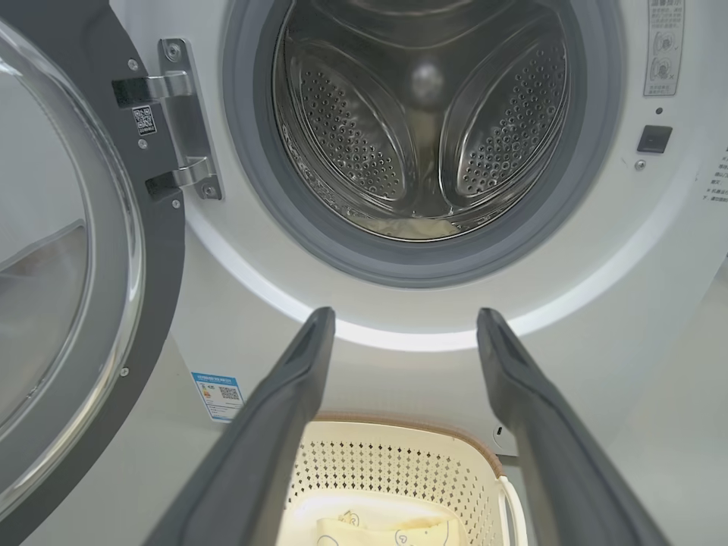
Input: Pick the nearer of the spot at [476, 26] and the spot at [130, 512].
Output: The spot at [476, 26]
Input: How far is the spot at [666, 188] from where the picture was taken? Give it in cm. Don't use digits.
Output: Twenty-eight centimetres
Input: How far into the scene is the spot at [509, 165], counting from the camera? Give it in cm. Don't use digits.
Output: Thirty-three centimetres
